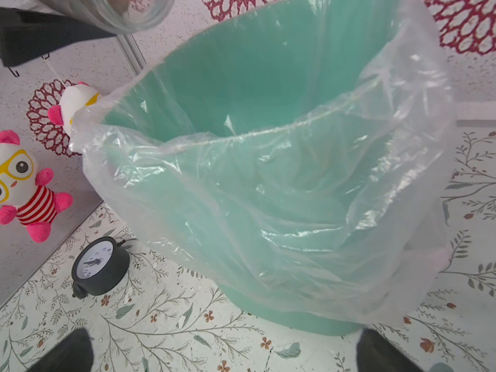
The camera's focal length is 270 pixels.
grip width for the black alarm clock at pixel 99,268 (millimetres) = 97
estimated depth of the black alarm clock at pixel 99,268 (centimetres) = 45.1
